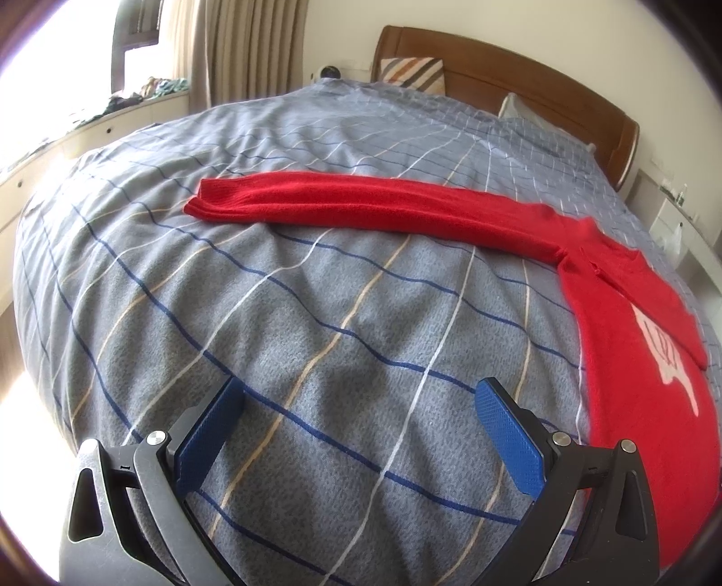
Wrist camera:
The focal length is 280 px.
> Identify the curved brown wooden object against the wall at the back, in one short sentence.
It is the headboard of a bed.
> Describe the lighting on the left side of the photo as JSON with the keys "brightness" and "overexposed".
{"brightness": "very bright", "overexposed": true}
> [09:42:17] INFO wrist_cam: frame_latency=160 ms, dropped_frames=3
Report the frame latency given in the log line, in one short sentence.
The frame latency is 160 ms.
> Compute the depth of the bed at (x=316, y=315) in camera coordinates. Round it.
13 centimeters
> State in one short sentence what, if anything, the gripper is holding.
The gripper isn't holding anything.
